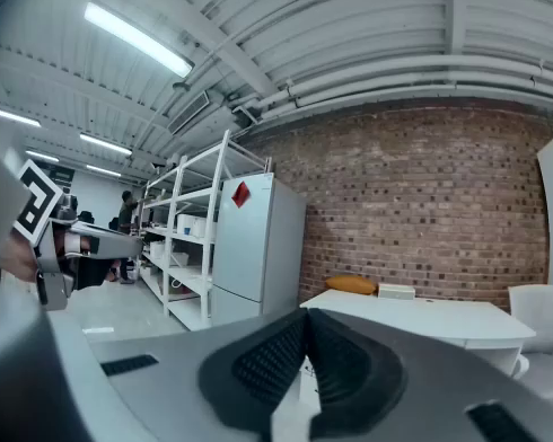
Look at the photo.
Q: depth of the point at (312, 147)
Report lengths in m. Round it.
A: The depth of the point at (312, 147) is 1.7 metres.
Q: distance from camera to the point at (383, 255) in m? Round it.
A: Seen from the camera, the point at (383, 255) lies at a depth of 1.2 metres.
Q: Guess how far the point at (345, 170) is from the lens. Report lengths in m. Round it.
A: In this image, the depth of the point at (345, 170) is roughly 1.5 metres.
Q: For this photo, is the point at (266, 122) or the point at (260, 90) closer to the camera?
A: Between the point at (266, 122) and the point at (260, 90), the lens is nearest to the point at (260, 90).
Q: Relative to the camera, is the point at (165, 230) nearer than the point at (455, 310)?
A: nope
